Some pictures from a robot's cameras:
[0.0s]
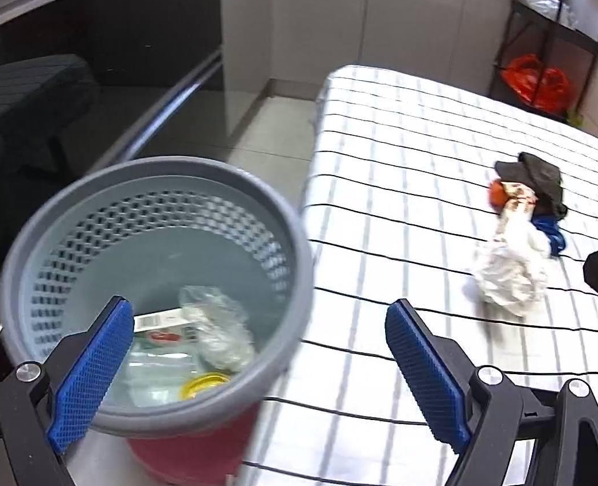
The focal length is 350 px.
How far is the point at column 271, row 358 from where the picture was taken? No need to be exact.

0.21 m

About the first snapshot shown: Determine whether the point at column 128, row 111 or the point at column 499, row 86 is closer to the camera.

the point at column 128, row 111

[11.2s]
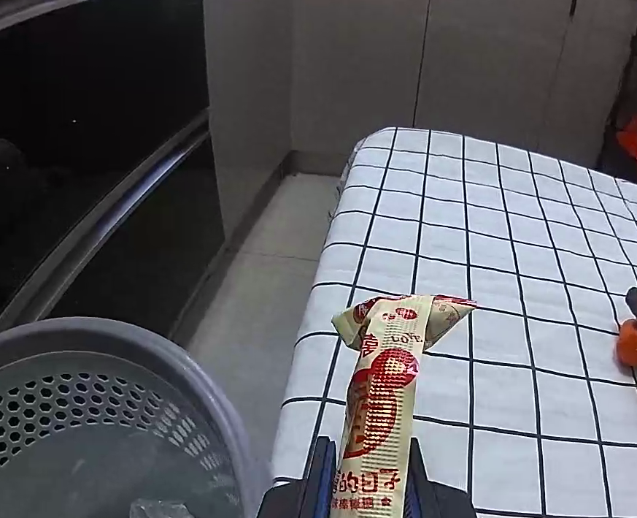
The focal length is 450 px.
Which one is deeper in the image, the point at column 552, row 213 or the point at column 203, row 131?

the point at column 203, row 131

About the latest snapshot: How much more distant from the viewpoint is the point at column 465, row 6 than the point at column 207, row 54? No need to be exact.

0.26 m

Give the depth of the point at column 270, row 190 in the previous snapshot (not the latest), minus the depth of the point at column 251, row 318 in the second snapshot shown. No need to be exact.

-0.58 m

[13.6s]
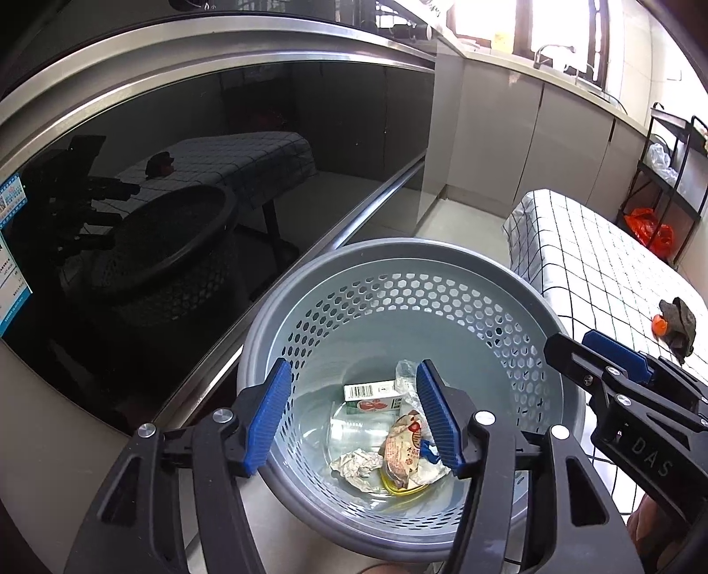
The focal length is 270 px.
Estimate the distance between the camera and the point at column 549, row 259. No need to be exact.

0.29 m

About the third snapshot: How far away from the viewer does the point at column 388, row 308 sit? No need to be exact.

0.31 m

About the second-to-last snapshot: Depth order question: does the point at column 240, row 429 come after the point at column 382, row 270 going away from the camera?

nope

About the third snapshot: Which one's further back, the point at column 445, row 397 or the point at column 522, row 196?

the point at column 522, row 196

